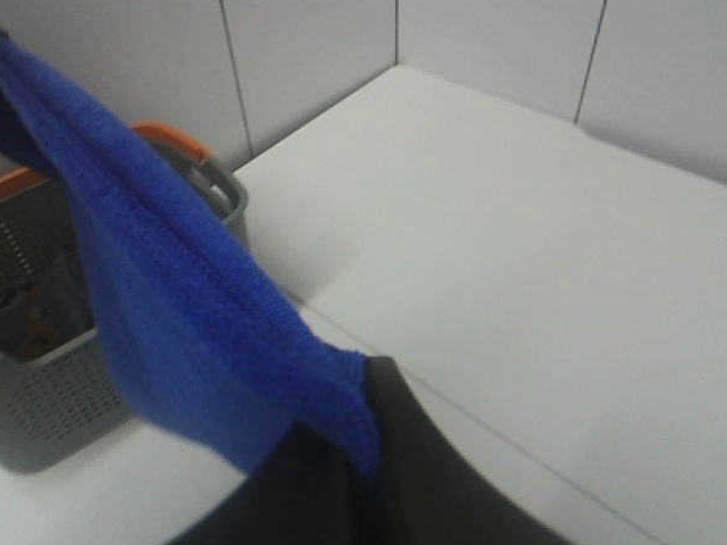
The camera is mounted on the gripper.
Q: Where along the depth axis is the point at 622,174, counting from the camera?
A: That's 0.923 meters.
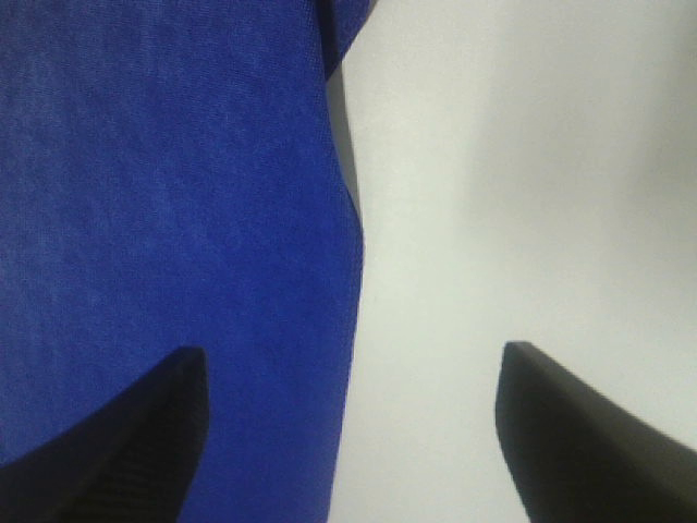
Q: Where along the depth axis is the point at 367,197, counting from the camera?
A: That's 0.254 meters.
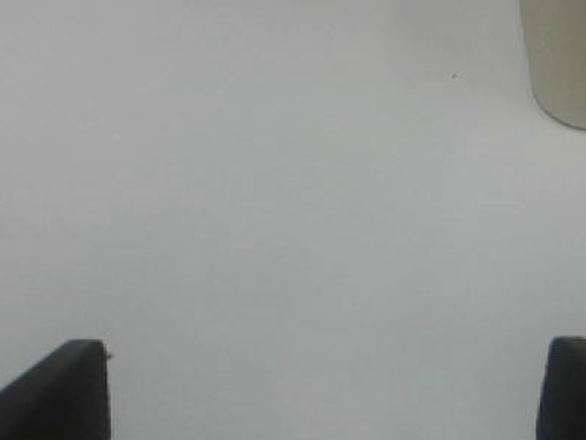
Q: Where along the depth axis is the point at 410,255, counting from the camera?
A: That's 0.365 meters.
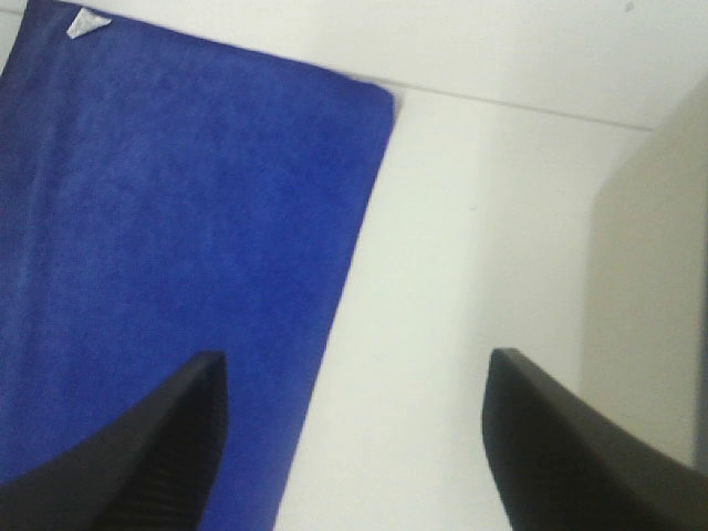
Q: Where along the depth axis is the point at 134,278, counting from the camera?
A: That's 0.404 meters.
